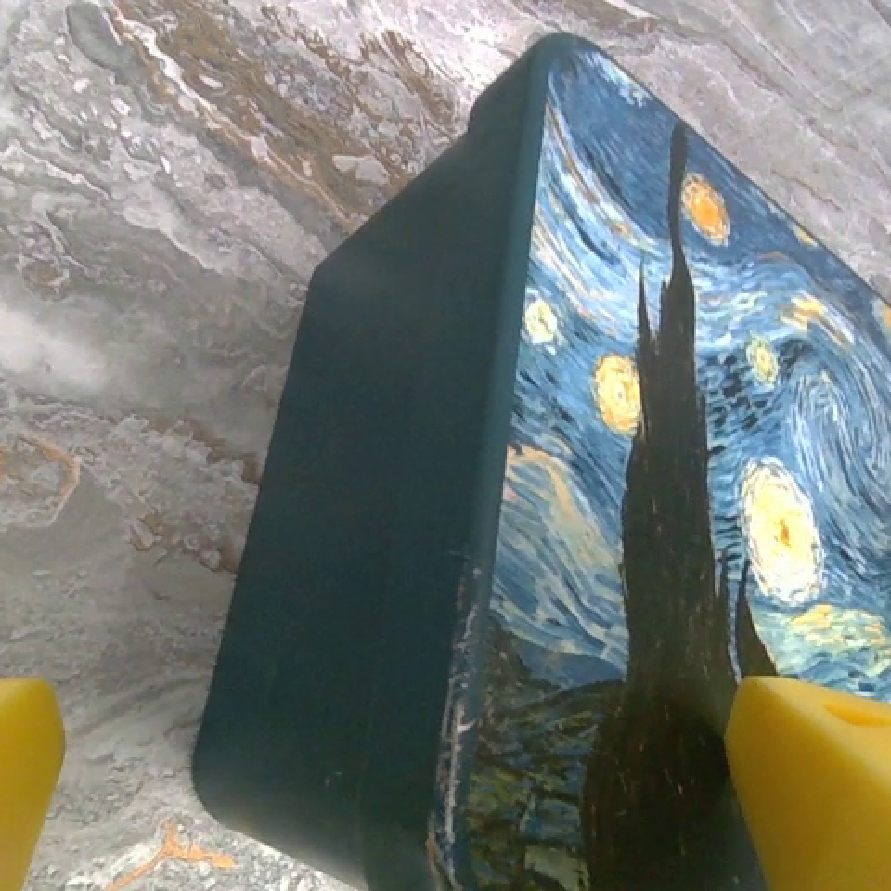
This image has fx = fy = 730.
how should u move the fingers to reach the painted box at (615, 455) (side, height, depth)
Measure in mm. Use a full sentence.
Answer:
Your fingertips get to the painted box at (615, 455) if you move the hand 29 mm to the right, 30 mm up and 16 mm forward.
